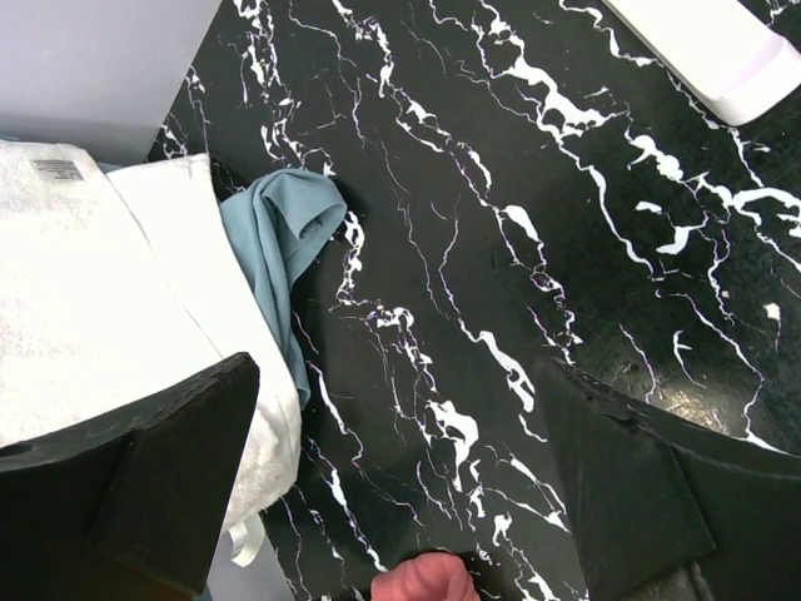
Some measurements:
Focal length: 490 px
Relative to the gripper, is the teal cloth near (x=279, y=222) on the left? (Y/N) Answer: Y
Project the fingertip-to-teal cloth near (x=279, y=222) vector onto the approach axis: how long is it? (in cm) Number only. Answer: 21.2
